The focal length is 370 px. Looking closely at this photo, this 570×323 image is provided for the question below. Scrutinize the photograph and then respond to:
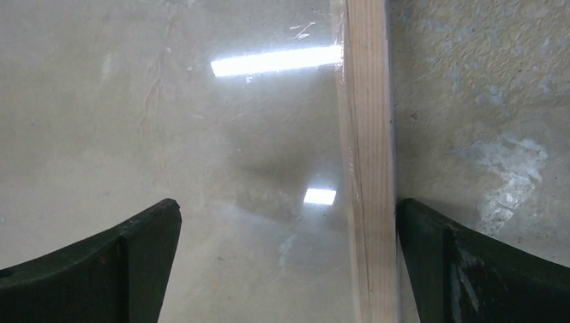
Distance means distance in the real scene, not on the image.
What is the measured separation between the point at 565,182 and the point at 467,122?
4.0 cm

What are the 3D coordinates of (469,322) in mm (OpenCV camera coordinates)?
(45, 39, 89)

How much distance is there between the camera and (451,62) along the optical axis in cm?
13.0

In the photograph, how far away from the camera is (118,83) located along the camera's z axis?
176 mm

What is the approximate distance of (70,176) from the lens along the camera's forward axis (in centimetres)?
20.5

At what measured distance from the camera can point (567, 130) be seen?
0.125 m

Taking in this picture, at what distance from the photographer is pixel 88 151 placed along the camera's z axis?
0.641ft

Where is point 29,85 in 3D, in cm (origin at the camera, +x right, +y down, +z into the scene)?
(-13.2, -3.9, 19.4)

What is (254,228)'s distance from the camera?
0.178 meters

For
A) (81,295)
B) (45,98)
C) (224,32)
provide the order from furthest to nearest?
(45,98)
(224,32)
(81,295)

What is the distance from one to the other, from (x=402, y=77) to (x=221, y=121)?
0.078 m

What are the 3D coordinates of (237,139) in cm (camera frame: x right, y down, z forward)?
(-2.1, -1.0, 16.6)

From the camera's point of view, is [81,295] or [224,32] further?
[224,32]

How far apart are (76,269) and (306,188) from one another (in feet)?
0.328

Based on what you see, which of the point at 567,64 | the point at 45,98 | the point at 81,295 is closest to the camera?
the point at 81,295

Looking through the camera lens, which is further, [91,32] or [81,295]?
[91,32]

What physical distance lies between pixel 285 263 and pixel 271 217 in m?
0.025

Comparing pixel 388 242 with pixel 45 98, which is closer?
pixel 388 242

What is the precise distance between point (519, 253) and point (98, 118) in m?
0.185

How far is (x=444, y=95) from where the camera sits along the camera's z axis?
134mm

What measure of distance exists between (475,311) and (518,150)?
7.2 cm

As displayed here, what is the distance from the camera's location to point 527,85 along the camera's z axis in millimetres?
124

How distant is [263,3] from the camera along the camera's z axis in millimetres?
144
